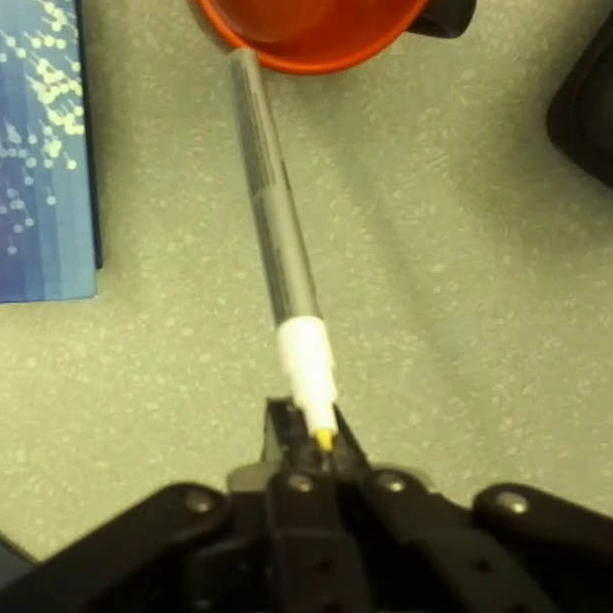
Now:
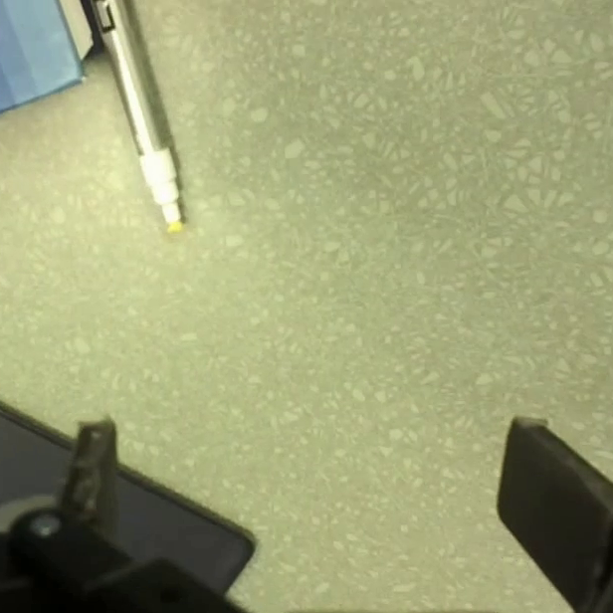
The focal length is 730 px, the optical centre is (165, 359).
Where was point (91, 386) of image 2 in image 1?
[17, 487]
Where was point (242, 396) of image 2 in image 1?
hidden
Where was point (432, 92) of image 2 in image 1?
hidden
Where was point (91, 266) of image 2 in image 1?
[45, 401]
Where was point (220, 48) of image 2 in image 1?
[174, 285]
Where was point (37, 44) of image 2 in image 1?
[71, 268]
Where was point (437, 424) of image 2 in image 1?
hidden
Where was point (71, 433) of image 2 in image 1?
out of view
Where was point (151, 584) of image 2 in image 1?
on the gripper
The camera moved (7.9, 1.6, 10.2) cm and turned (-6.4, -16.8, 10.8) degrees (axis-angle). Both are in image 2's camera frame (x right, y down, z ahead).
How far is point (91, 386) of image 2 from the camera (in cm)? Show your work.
Match in image 1: (17, 487)
Lens distortion: small
Without the rotation = (17, 487) rotated by (6.4, 16.8, -10.8) degrees = (251, 408)
Shift in x = 251 - 91 = 160 px
Pixels from centre = 251 - 165 = 86 px
Depth = (focal length * move right - pixels from centre * move ahead) / shift = (730 * 7.9 - 86 * 10.2) / 160 = (5767 - 877.2) / 160 = 4889.8 / 160 = 30.6 cm
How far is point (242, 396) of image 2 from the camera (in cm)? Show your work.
Match in image 1: hidden, so can't triangulate
Estimated depth: about 29.5 cm
